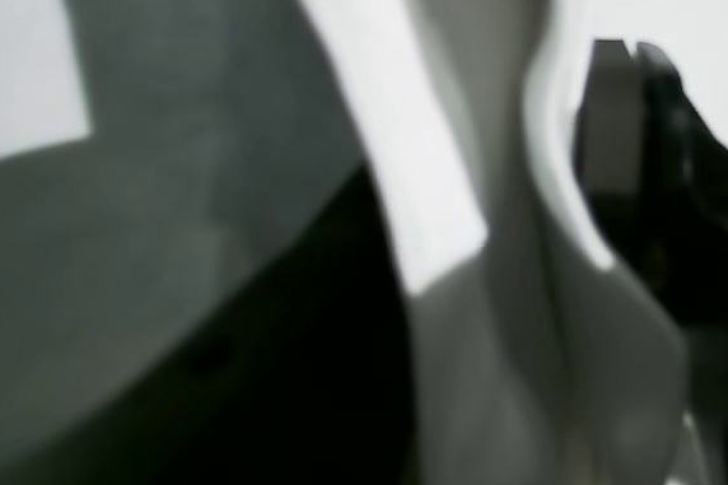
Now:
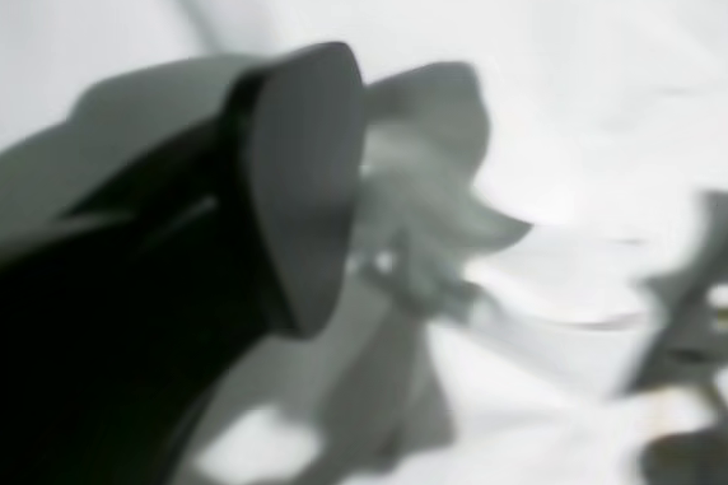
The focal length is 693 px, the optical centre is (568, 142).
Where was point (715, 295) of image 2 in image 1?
out of view
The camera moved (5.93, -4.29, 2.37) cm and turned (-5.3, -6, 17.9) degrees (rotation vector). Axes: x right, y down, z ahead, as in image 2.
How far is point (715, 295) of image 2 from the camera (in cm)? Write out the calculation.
Match in image 1: out of view, so can't triangulate
Depth by eye ≈ 22.5 cm
